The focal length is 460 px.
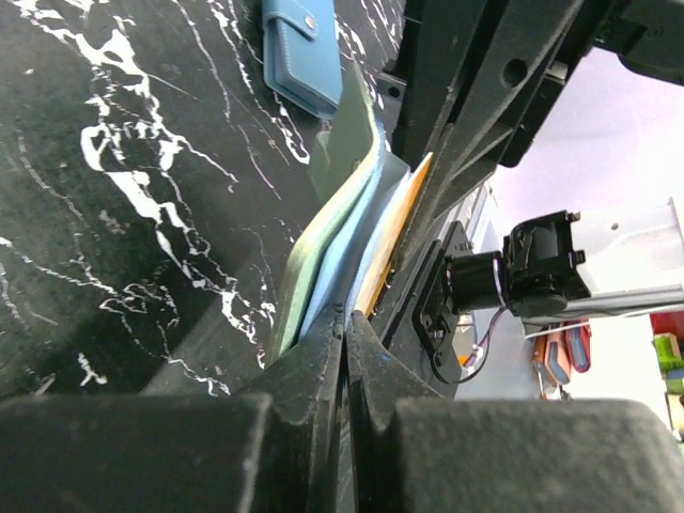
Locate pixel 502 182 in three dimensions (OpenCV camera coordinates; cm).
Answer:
(25.9, -11.9, 73.8)

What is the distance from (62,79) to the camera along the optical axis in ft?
0.656

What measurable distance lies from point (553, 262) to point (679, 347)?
3.241 metres

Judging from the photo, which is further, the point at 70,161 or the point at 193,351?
the point at 193,351

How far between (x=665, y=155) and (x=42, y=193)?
0.722 metres

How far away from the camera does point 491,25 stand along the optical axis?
0.158m

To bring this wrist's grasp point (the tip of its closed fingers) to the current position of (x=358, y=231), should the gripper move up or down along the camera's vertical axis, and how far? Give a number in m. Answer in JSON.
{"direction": "up", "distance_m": 0.027}

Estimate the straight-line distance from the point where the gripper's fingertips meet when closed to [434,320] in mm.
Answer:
338

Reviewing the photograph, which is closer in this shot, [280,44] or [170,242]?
[170,242]

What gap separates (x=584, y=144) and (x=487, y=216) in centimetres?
16.8

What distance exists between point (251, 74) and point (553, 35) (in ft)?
0.688

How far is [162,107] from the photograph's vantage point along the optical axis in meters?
0.242

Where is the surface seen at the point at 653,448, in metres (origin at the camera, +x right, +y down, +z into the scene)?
(0.021, 0.013, 0.031)

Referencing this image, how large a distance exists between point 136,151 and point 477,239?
1.694 ft

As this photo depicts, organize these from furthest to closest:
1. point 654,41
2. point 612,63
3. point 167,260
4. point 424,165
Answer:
1. point 612,63
2. point 167,260
3. point 654,41
4. point 424,165

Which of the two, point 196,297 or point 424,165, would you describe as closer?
point 424,165

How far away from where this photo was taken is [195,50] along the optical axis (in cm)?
26.8

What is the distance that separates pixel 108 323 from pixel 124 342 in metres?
0.011

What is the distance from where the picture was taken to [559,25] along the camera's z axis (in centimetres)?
14.7

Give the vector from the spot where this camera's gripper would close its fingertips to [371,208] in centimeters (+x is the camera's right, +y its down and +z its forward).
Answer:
(0.8, -3.4, -0.8)

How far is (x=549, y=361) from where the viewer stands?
2.551 feet

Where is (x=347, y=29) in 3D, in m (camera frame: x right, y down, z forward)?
(0.006, -0.215, 0.438)

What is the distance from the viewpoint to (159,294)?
0.726 feet

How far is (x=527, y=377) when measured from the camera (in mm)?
760

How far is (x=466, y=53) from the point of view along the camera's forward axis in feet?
0.520

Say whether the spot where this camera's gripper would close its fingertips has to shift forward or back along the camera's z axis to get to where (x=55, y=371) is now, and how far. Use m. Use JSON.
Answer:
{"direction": "forward", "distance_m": 0.028}

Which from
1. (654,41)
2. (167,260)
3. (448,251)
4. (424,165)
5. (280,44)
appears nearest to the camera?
(424,165)
